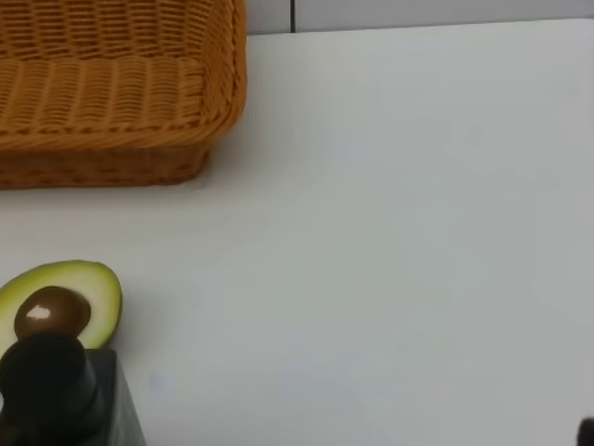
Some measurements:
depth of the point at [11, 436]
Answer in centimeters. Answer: 11.0
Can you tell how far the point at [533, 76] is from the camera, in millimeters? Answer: 641
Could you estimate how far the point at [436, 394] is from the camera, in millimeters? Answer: 432
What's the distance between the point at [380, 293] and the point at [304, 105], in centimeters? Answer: 19.3
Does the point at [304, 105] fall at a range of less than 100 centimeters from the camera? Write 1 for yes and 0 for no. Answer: 1
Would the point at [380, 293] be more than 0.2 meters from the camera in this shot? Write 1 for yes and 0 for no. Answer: 1
